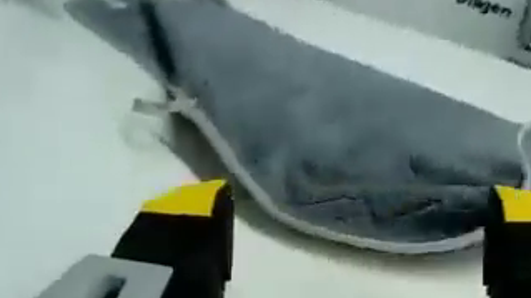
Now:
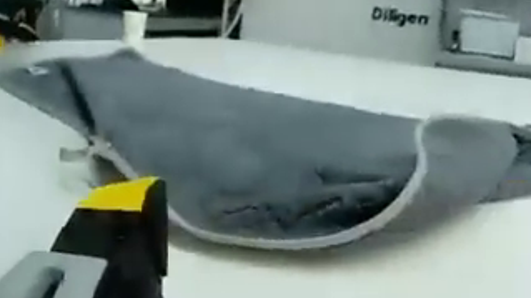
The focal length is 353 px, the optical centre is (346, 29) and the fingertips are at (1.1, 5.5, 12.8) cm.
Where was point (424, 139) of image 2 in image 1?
[525, 147]
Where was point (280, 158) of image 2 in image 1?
[378, 145]
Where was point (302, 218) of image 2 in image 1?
[399, 218]
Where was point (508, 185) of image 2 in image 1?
out of view
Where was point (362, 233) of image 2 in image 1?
[464, 244]
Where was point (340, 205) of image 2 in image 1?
[440, 208]
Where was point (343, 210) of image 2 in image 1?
[445, 215]
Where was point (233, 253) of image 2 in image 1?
[319, 246]
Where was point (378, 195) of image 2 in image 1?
[481, 203]
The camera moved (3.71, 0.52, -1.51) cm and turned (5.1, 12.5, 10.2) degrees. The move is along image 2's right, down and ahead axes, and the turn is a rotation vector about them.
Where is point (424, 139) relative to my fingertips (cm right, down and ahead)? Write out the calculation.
In image 1: (525, 147)
Lens distortion: too large to triangulate
Estimated depth ≈ 25.4 cm
Right of the camera ≈ 5.9 cm
Down from the camera ≈ 8.4 cm
From the fingertips = (right, down, depth) - fingertips = (5.9, 8.4, 25.4) - (1.1, 5.5, 12.8) = (4.8, 2.9, 12.6) cm
Is that point where the fingertips would close? no
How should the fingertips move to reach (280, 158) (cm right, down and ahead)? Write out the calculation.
In image 1: (378, 145)
Lens distortion: too large to triangulate
Estimated depth ≈ 27.3 cm
Right of the camera ≈ -5.5 cm
Down from the camera ≈ 10.7 cm
From the fingertips = (right, down, depth) - fingertips = (-5.5, 10.7, 27.3) - (1.1, 5.5, 12.8) = (-6.6, 5.2, 14.5) cm
Is that point where the fingertips would close? no
